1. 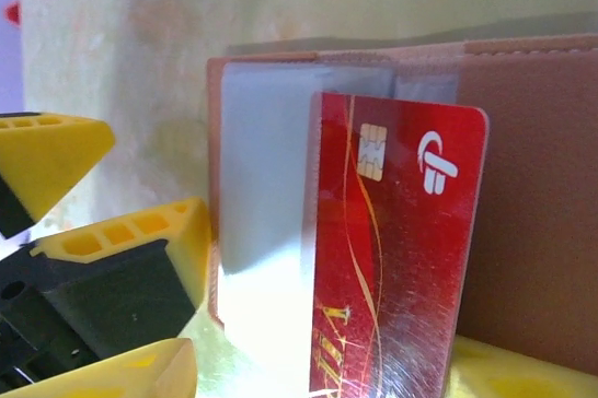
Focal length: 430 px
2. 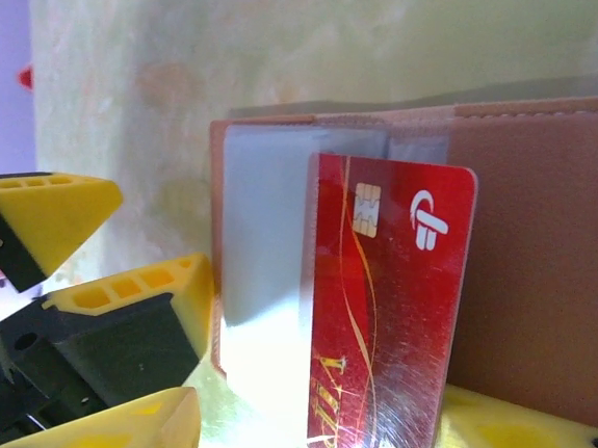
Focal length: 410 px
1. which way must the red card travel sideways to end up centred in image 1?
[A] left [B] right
[A] left
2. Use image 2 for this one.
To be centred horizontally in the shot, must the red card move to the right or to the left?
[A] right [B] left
[B] left
